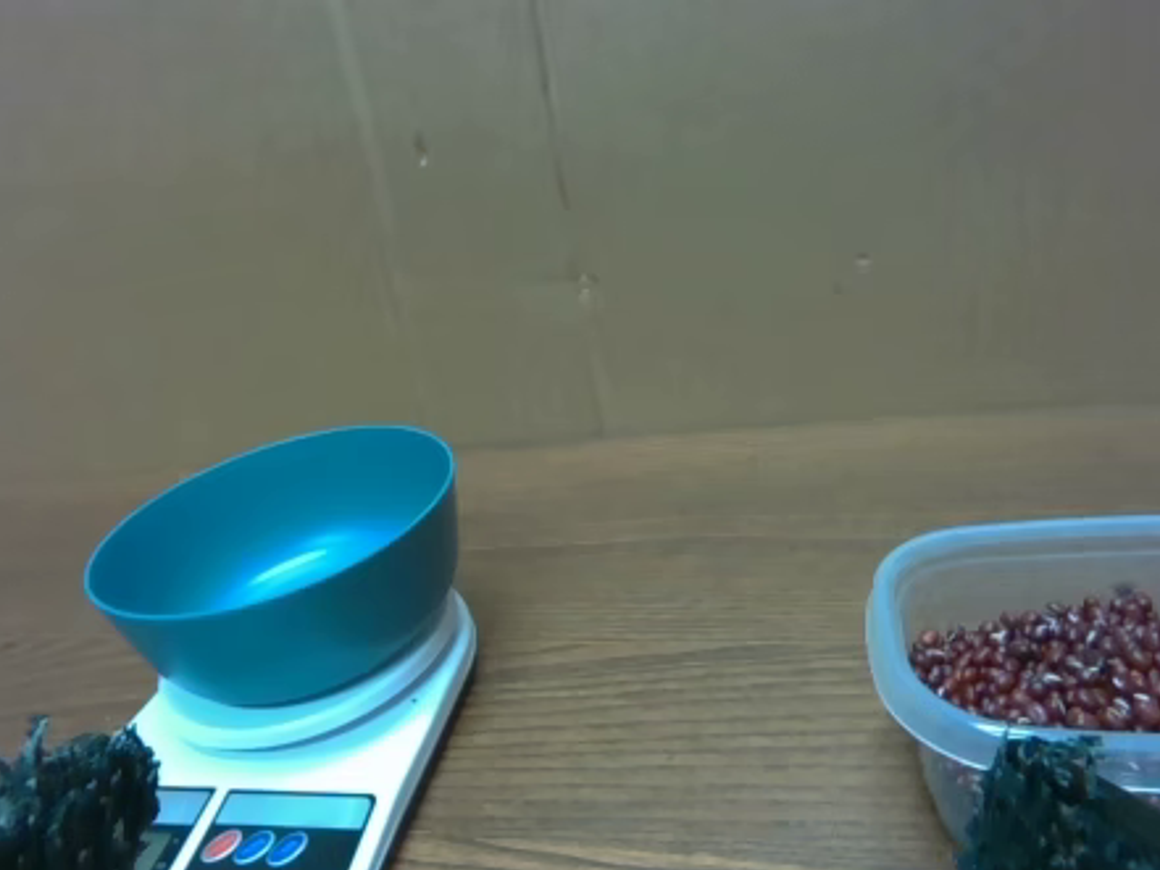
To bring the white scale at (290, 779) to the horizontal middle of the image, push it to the right.
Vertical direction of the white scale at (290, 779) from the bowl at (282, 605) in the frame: down
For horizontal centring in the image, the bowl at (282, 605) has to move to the right.
